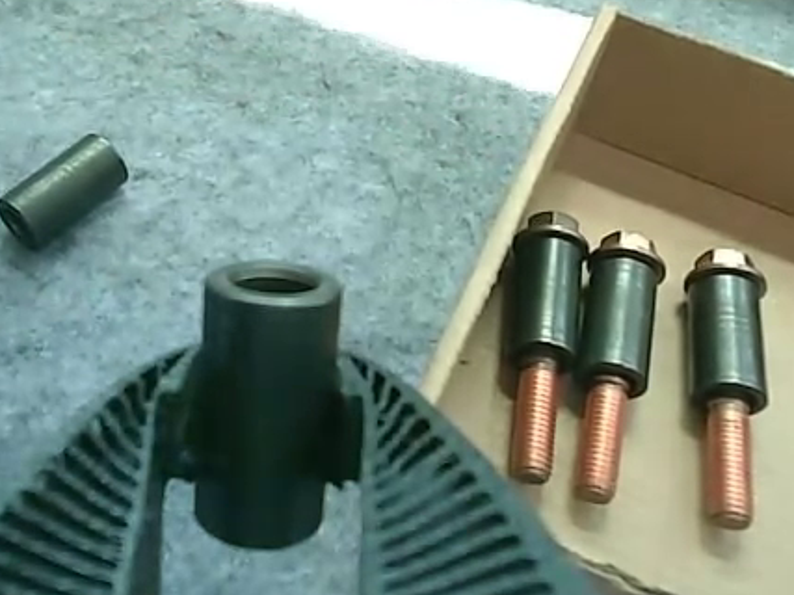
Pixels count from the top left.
**Question:** To centre the box @ <737, 136>, which direction would be counterproductive to pan, right or left?
**Answer:** left

**Question:** Suppose you trimmed away the right half of the picture. Would most of the box @ <737, 136> remain?
**Answer:** no

